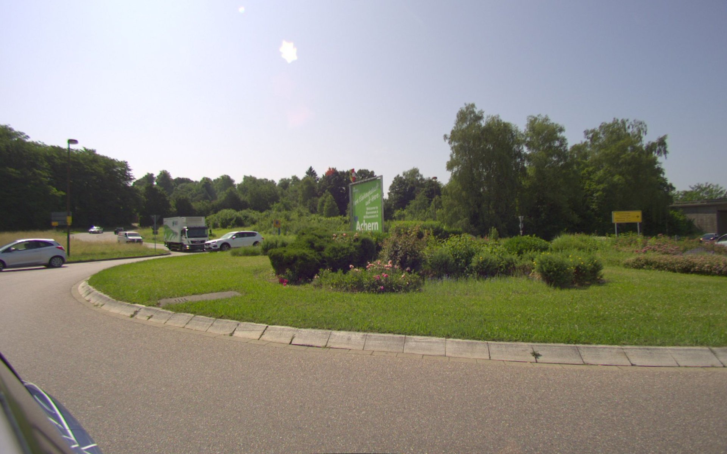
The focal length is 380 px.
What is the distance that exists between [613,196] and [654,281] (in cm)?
6673

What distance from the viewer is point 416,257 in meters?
9.47

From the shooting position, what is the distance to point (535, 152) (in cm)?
5387

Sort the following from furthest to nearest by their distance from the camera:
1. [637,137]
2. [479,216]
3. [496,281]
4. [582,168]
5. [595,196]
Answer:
1. [637,137]
2. [582,168]
3. [595,196]
4. [479,216]
5. [496,281]

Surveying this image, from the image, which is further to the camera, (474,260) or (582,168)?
(582,168)

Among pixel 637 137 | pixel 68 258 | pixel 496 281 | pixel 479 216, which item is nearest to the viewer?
pixel 496 281

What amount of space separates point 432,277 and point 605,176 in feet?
203

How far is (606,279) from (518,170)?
45095 millimetres

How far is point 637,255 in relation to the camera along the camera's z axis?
12.4 metres

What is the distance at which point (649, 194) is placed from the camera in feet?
210

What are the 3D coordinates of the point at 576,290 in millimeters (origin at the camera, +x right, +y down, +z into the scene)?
(4528, 1302, 7809)

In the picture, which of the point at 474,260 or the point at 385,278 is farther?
the point at 474,260

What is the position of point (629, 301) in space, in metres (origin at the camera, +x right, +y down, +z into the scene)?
(4.91, 1.34, 6.83)

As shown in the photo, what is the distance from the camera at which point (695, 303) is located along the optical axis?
6666 mm

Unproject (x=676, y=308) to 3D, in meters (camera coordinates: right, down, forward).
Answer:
(5.36, 1.36, 6.36)

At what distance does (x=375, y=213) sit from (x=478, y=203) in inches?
1421

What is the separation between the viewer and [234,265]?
47.0 feet

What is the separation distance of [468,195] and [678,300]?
4385 centimetres

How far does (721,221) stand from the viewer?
74.5 metres

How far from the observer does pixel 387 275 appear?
889cm

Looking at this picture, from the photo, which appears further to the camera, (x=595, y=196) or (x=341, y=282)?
(x=595, y=196)

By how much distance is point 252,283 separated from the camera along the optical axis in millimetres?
9077

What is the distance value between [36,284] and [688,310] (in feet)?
54.1
